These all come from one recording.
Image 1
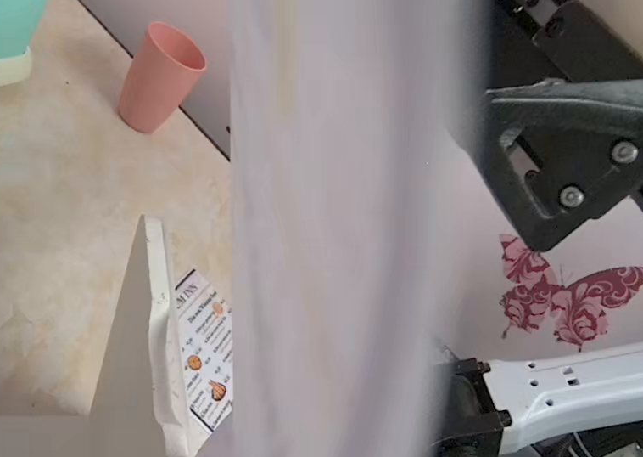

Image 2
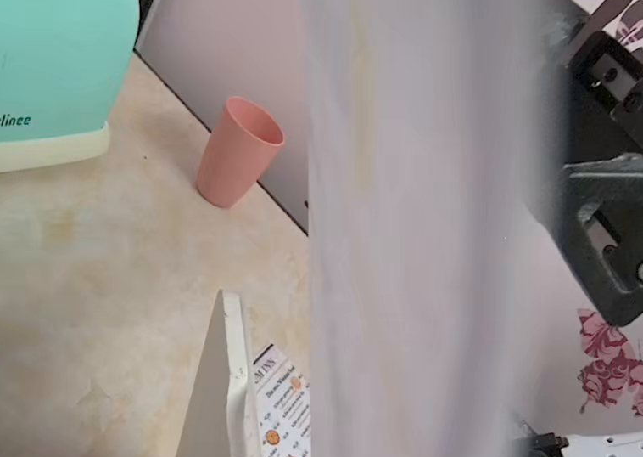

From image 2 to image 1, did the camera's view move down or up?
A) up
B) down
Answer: B
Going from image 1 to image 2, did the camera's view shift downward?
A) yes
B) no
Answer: B
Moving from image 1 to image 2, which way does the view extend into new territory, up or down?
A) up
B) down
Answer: A
